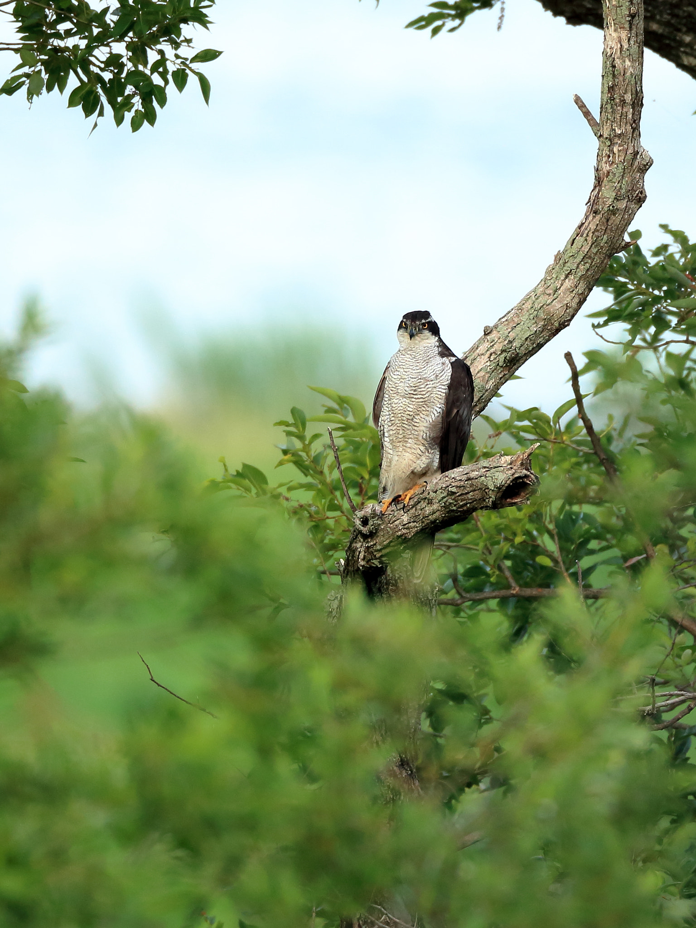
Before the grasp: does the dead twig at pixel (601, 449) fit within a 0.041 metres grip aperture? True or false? True
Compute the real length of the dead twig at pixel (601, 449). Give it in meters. Around 0.45 metres
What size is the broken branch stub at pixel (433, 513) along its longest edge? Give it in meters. Around 0.42 metres
